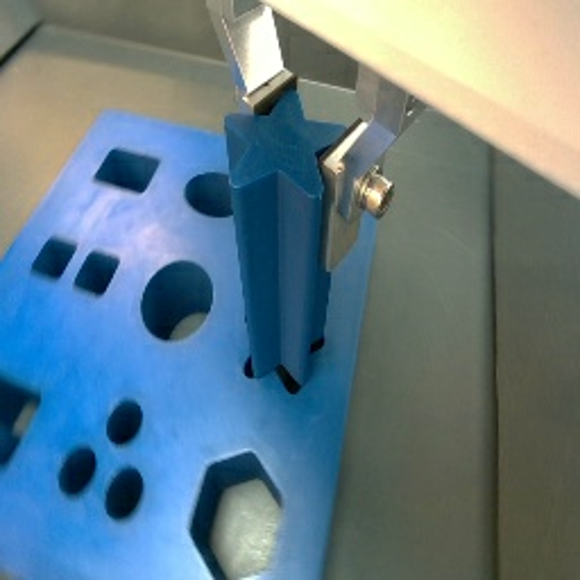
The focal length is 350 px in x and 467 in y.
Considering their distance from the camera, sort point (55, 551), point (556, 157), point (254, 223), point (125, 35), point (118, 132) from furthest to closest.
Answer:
1. point (125, 35)
2. point (118, 132)
3. point (55, 551)
4. point (254, 223)
5. point (556, 157)

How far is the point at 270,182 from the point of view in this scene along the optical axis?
0.112m

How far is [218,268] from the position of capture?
8.54 inches

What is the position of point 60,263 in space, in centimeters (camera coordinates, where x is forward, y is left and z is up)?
(24.1, 15.3, 1.3)

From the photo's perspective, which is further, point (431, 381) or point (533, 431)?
point (431, 381)

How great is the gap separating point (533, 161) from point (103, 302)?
21.2 centimetres

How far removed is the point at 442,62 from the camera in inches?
2.65

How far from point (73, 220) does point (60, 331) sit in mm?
65

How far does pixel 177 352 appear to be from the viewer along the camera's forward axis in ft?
0.635

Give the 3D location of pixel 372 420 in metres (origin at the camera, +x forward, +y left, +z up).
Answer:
(0.226, -0.057, -0.063)

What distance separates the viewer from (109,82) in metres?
0.388

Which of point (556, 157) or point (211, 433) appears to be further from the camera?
point (211, 433)

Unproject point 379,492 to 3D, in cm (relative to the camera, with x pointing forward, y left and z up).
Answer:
(20.8, -5.7, -9.0)

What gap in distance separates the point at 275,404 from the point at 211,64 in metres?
0.327

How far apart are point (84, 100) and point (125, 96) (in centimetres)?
4.4

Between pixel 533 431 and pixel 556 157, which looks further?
pixel 533 431

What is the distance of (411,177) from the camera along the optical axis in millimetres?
314

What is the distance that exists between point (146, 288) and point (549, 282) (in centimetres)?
25.5

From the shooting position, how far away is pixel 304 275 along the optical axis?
12.7cm

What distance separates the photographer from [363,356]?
0.244 metres

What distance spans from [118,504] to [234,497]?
0.064 meters

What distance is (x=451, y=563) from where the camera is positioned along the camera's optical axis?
0.192 meters

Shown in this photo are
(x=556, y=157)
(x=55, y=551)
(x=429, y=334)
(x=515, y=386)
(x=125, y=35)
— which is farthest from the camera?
(x=125, y=35)
